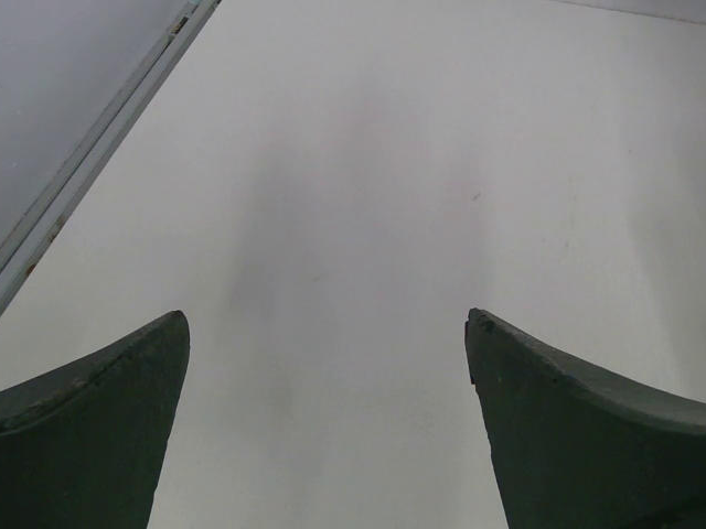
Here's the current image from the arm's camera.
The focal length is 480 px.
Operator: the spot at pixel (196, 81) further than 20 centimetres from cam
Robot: Yep.
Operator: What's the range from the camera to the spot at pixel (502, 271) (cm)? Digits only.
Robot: 28.1
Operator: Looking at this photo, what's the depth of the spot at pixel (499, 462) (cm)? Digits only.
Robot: 12.4
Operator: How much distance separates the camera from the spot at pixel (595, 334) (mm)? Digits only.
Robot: 262
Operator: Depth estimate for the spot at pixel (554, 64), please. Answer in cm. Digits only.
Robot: 39.0
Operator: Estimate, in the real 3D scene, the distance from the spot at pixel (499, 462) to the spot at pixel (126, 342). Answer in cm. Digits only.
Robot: 9.8
